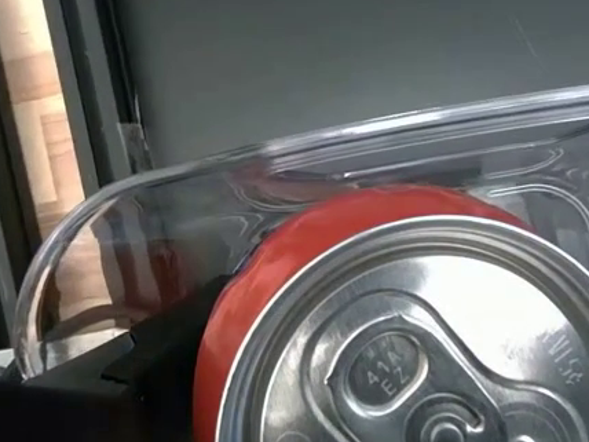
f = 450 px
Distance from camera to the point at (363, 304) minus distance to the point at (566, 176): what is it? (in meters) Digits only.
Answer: -0.109
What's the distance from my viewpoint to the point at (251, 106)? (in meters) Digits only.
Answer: 0.183
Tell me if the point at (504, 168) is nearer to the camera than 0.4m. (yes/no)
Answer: Yes
